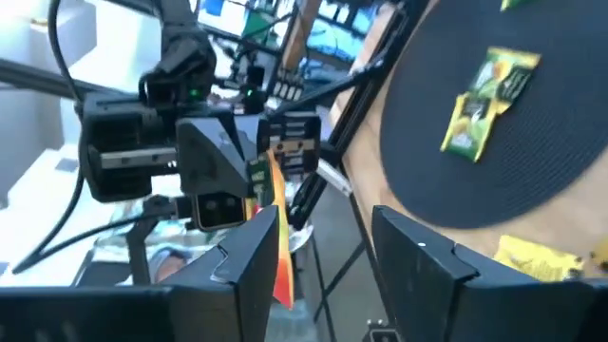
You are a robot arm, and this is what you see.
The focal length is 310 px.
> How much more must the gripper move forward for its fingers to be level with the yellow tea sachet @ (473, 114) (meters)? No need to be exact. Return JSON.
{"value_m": 0.29}
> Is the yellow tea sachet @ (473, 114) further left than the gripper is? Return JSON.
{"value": false}
